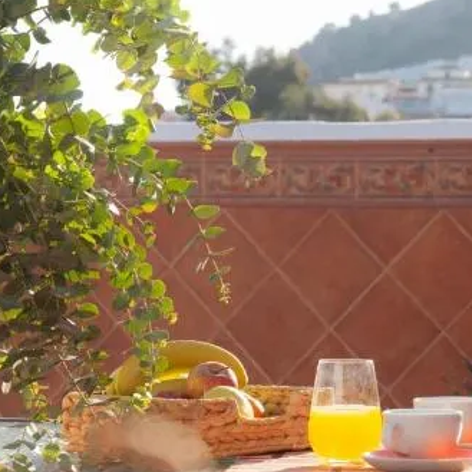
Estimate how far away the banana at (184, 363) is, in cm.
432.4
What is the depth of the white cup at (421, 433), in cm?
402.4
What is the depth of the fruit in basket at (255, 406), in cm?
424.0
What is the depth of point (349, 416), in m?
4.15
